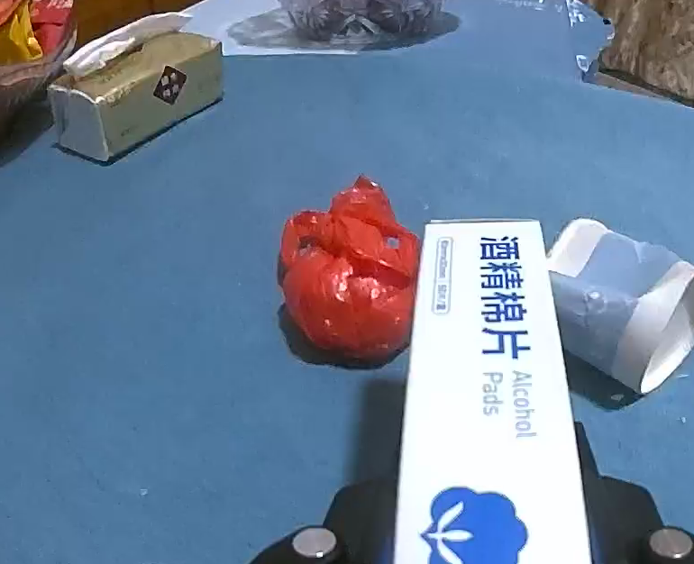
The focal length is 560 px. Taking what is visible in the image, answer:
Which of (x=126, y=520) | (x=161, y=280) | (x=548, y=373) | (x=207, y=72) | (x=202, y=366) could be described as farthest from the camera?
(x=207, y=72)

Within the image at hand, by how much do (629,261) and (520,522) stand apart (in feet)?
0.48

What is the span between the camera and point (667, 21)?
167.9 centimetres

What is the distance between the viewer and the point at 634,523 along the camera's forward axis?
2.86 inches

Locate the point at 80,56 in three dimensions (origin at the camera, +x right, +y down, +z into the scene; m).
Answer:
(-0.196, -0.154, 0.336)

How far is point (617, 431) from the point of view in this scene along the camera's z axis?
173 millimetres

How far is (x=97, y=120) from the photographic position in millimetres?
340

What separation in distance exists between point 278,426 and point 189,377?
4.6 cm

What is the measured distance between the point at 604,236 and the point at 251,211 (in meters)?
0.18

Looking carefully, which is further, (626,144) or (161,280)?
(626,144)

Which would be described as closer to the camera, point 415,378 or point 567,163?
point 415,378

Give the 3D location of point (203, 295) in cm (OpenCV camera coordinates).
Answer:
(-6.7, 0.6, 24.9)

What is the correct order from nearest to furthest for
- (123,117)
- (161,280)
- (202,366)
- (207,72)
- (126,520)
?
(126,520), (202,366), (161,280), (123,117), (207,72)

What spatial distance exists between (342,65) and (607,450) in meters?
0.37

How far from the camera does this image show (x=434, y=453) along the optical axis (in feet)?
0.29

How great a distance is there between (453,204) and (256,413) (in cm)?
15.5

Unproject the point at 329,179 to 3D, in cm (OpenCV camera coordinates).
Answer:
(-1.1, -5.8, 31.6)

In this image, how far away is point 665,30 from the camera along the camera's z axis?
1.70 m

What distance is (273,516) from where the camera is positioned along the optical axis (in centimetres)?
16.5

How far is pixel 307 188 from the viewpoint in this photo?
1.023ft

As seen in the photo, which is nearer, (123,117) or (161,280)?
(161,280)

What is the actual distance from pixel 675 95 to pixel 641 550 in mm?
2232

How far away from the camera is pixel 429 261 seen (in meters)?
0.13
